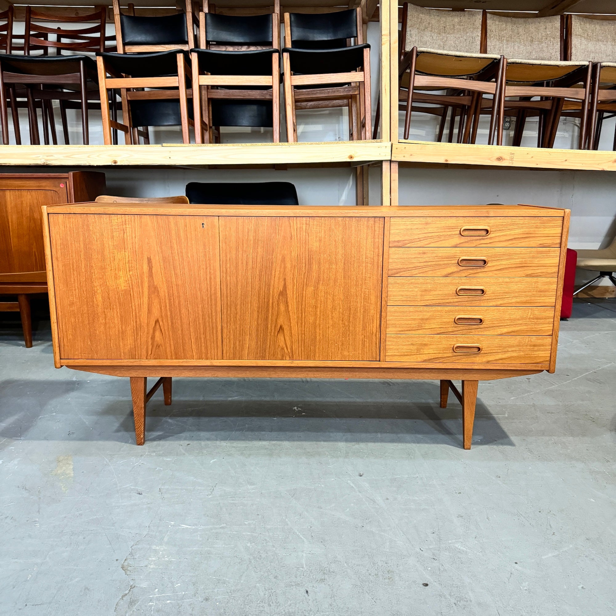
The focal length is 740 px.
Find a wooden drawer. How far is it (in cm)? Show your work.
Position in the image: (476, 232)
Edges: (390, 232), (561, 229)
Apparent span = sqrt((561 - 390)**2 + (232 - 229)**2) = 171 px
True span ~ 53.0 cm
Distance = focal length * true span / apparent span = 740 * 53.0 / 171 = 229.4 cm
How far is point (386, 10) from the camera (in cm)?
343.8
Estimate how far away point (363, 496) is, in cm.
223.2
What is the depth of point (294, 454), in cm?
246.9
